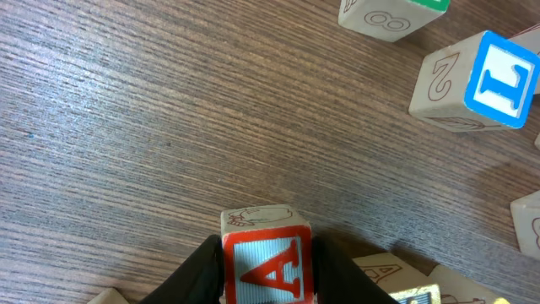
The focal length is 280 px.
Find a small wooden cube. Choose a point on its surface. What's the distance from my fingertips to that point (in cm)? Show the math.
Where the fingertips would meet: at (268, 249), depth ≈ 9.5 cm
Small wooden cube: at (265, 231), depth ≈ 8.5 cm
Ahead = object depth − fingertip depth = 8.5 − 9.5 = -1.0 cm
Right of the fingertips ≈ -0.1 cm
Down from the fingertips ≈ -0.9 cm
Straight-line distance = √(ahead² + right² + down²) = √((-1.0)² + (-0.1)² + (-0.9)²) = 1.3 cm
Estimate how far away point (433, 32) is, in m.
0.134
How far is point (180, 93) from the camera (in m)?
0.118
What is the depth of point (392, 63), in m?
0.133
